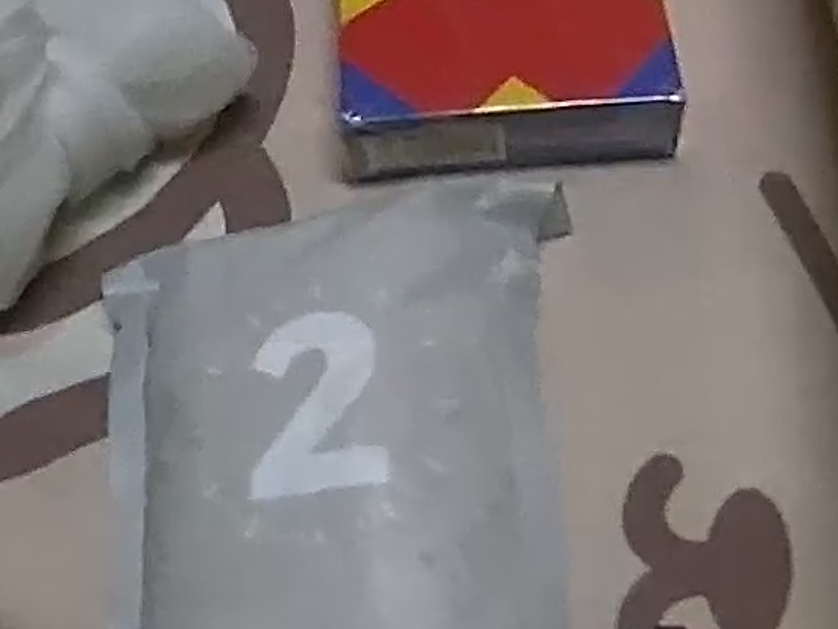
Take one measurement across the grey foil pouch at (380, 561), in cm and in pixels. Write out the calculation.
Real size ≈ 7.0 cm
Edges: (115, 558), (564, 564)
Apparent size = √((564 - 115)² + (564 - 558)²) = 449 px
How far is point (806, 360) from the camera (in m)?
0.175
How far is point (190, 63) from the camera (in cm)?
19.7
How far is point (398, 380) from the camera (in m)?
0.164
